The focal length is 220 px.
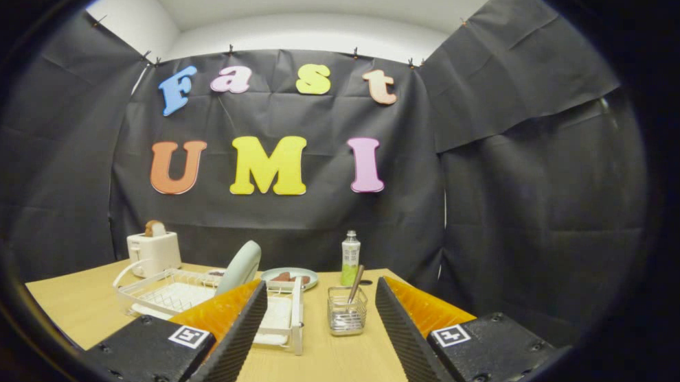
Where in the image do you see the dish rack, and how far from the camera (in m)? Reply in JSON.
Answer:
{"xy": [179, 295], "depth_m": 0.404}

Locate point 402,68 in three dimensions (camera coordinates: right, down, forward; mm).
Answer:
(435, -928, 1211)

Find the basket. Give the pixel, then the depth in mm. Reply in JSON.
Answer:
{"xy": [347, 313], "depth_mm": 368}

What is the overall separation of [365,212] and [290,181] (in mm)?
392

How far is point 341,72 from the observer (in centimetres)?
111.9

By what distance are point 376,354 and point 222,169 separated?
3.211 ft

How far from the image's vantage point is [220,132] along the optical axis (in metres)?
0.913

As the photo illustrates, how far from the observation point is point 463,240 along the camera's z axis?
3.058ft

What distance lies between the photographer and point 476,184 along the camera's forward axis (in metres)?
0.889

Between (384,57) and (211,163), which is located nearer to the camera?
(211,163)

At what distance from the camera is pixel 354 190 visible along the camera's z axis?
104.9 centimetres

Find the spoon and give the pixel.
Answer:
(355,285)

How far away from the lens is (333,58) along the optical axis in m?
1.118

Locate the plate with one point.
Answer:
(240, 266)

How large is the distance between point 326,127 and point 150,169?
0.946 metres

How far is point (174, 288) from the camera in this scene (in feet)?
1.438

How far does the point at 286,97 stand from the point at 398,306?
3.788ft

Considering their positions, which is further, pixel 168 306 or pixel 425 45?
pixel 425 45

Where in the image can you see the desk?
(316, 381)

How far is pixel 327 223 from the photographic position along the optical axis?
997 mm

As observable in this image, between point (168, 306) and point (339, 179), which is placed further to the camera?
point (339, 179)

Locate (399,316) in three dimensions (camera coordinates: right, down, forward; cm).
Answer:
(3.3, 7.4, 9.4)
